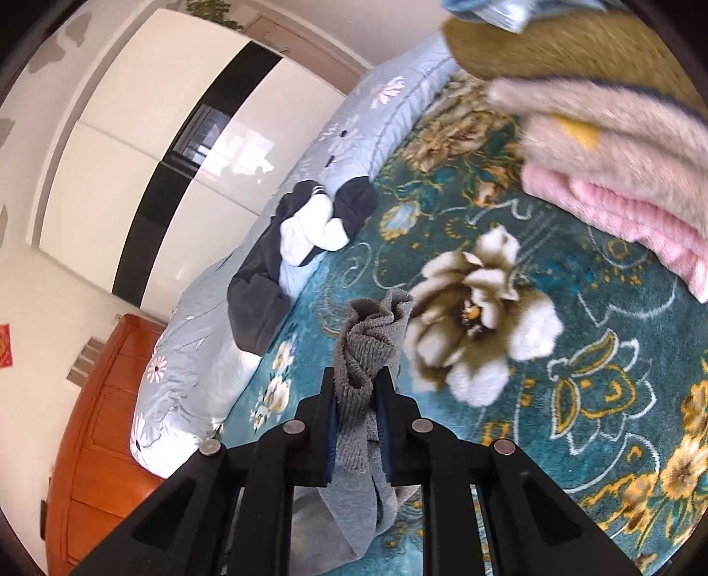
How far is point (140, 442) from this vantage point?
0.648m

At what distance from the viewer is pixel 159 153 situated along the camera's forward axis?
1199 mm

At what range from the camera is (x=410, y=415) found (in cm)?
8.6

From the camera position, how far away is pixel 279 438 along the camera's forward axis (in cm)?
7.1

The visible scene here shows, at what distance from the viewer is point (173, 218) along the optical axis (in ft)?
4.709

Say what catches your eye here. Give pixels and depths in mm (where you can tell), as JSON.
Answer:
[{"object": "wooden cabinet", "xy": [102, 420]}, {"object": "pale blue quilt", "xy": [199, 354], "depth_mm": 931}, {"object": "blanket", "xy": [575, 377], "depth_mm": 123}]

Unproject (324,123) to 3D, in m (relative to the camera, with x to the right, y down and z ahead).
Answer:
(-0.191, -1.193, 1.499)

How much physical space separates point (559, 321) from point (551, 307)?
0.014 meters

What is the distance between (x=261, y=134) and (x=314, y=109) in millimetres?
382

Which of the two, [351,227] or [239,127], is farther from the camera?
[239,127]

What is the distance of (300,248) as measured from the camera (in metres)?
0.470

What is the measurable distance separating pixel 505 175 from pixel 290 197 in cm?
43.0

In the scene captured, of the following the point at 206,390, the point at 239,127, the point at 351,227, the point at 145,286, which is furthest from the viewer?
the point at 145,286

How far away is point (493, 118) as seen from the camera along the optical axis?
10.65 inches

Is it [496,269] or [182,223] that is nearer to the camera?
[496,269]

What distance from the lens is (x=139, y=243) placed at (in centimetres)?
139.6

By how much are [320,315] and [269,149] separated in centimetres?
152.9

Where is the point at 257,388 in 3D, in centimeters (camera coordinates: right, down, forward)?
(-20.8, 18.2, 54.5)
